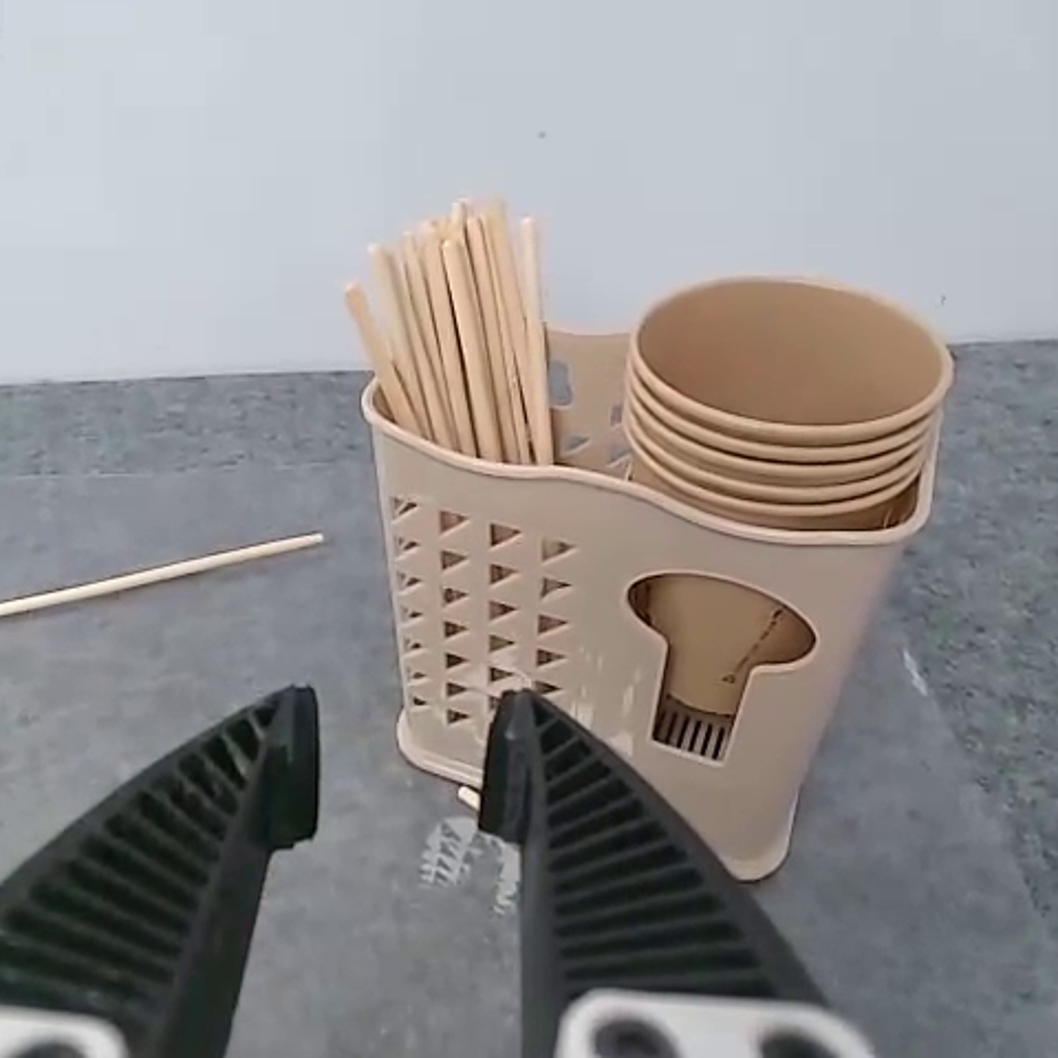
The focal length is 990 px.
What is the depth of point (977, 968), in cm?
30.8
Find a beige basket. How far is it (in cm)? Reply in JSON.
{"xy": [521, 563], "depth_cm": 28.0}
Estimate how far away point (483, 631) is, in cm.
30.9
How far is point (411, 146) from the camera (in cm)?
49.0
